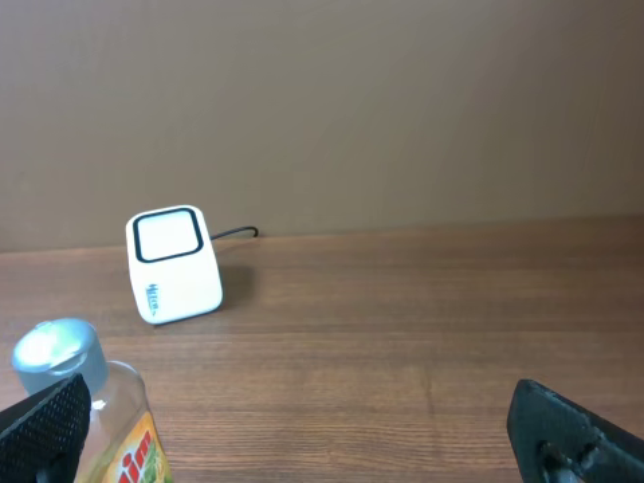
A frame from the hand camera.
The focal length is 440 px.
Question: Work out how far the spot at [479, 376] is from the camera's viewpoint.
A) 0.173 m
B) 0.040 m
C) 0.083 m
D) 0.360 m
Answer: D

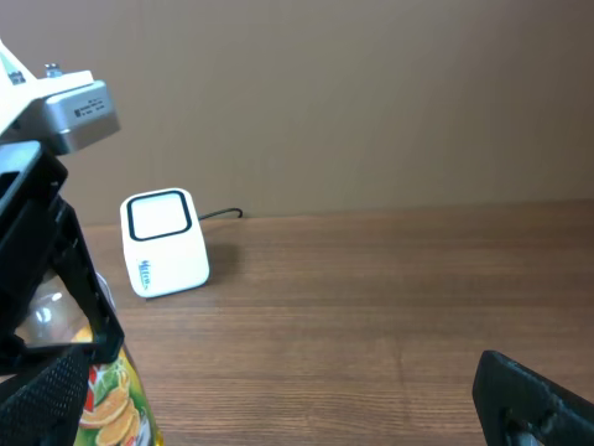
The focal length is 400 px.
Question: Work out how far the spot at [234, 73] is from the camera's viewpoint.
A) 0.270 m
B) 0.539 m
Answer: B

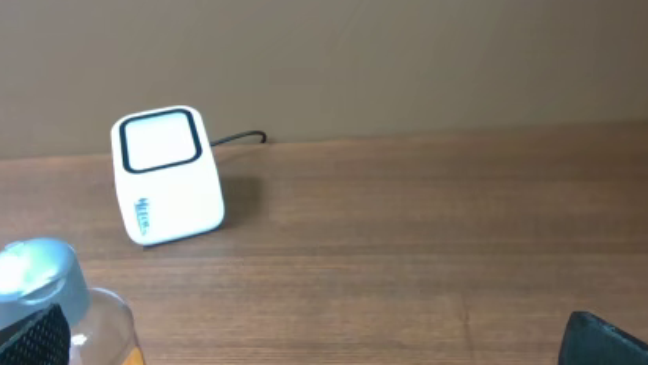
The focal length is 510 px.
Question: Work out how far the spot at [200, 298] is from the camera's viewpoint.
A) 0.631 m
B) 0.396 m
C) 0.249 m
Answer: B

